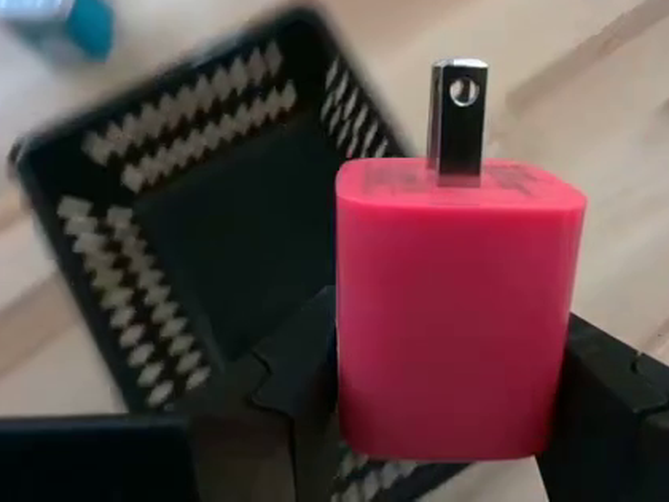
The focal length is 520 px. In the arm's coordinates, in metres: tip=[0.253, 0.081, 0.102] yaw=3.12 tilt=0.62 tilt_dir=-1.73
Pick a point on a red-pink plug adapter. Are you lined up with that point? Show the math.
Red-pink plug adapter: at (459, 311)
Going straight down, the gripper lands at: (430, 312)
Error right in the picture: about -0.003 m
Error up in the picture: about -0.003 m
Picture right, in the arm's axes = (cos(yaw), sin(yaw)) = (cos(3.12), sin(3.12)) = (-1.000, 0.022)
Picture up, in the arm's axes = (-sin(yaw), cos(yaw)) = (-0.022, -1.000)
Move = error right * picture right + error up * picture up = -0.003 * (-1.000, 0.022) + (-0.003) * (-0.022, -1.000) = (0.003, 0.003) m
Target = tip + move = (0.253, 0.081) + (0.003, 0.003) = (0.256, 0.084) m
Distance to move = sqrt(0.003^2 + 0.003^2) = 0.004 m
Lined up (within 0.02 m)? 0.004 < 0.02, so yes
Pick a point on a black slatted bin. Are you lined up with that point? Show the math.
Black slatted bin: at (211, 231)
Going straight down, the gripper lands at: (430, 312)
Error right in the picture: about -0.082 m
Error up in the picture: about 0.051 m
Picture right, in the arm's axes = (cos(yaw), sin(yaw)) = (cos(3.12), sin(3.12)) = (-1.000, 0.022)
Picture up, in the arm's axes = (-sin(yaw), cos(yaw)) = (-0.022, -1.000)
Move = error right * picture right + error up * picture up = -0.082 * (-1.000, 0.022) + 0.051 * (-0.022, -1.000) = (0.081, -0.053) m
Target = tip + move = (0.253, 0.081) + (0.081, -0.053) = (0.334, 0.028) m
Distance to move = sqrt(0.081^2 + (-0.053)^2) = 0.097 m
Lined up (within 0.02 m)? 0.097 >= 0.02, so no
